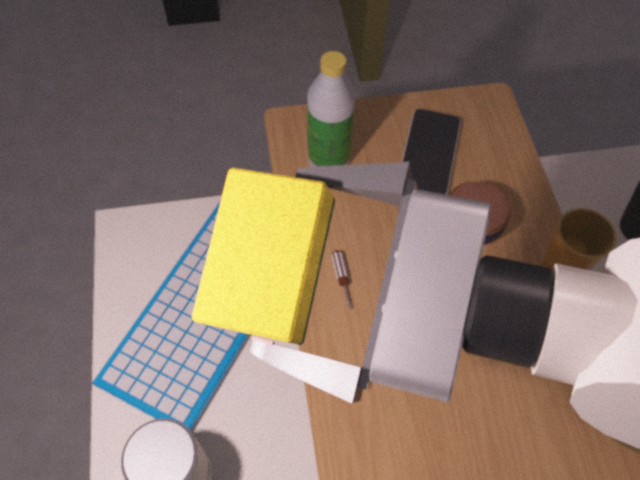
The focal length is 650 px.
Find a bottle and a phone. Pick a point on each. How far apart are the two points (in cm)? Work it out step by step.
Bottle: at (330, 113), depth ≈ 80.7 cm
Phone: at (432, 149), depth ≈ 93.6 cm
Gap in the image plane ≈ 15.2 cm
Depth gap = 93.6 - 80.7 = 12.9 cm
Straight-line distance = sqrt(gap in the image plane^2 + depth gap^2) = sqrt(15.2^2 + 12.9^2) = 19.9 cm
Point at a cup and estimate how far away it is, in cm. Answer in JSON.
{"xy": [582, 238], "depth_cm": 81.3}
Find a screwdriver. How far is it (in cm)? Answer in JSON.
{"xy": [341, 272], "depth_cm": 82.8}
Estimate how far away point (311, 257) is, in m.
0.414
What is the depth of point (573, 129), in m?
1.890
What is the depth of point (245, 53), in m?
2.024
